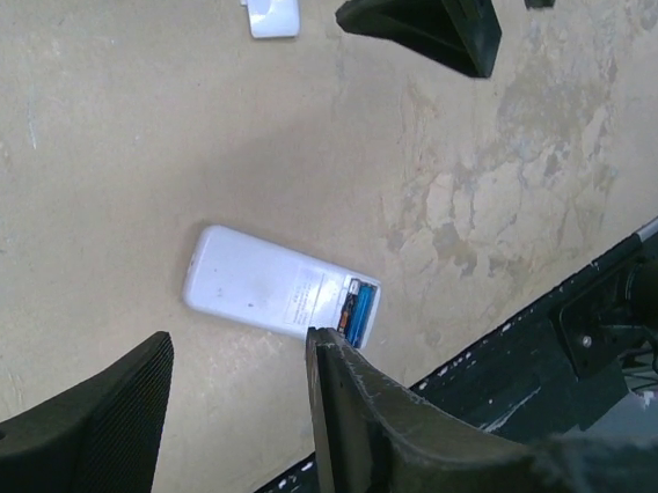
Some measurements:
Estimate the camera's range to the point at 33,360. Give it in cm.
Along the camera's viewing axis, the point at 33,360 is 26.3 cm out.

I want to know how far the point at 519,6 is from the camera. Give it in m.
The depth of the point at 519,6 is 0.427 m.

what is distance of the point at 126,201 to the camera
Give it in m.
The point at 126,201 has a depth from the camera of 0.287 m.

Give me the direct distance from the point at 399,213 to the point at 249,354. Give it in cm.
Straight-line distance, the point at 399,213 to the point at 249,354: 15.0 cm.

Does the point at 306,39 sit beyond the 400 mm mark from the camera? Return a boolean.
False

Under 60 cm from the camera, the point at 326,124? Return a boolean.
True

